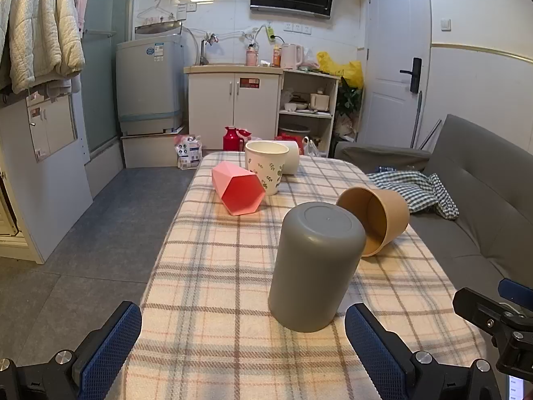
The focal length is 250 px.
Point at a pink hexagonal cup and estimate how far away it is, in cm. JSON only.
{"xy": [239, 187], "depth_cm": 34.7}
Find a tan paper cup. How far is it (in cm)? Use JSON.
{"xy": [390, 211], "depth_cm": 25.9}
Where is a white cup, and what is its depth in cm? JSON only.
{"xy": [266, 158], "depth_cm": 37.7}
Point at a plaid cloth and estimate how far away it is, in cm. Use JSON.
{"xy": [212, 364], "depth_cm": 18.3}
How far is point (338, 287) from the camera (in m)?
0.182
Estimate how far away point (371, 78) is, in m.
1.622
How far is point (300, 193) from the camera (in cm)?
44.0
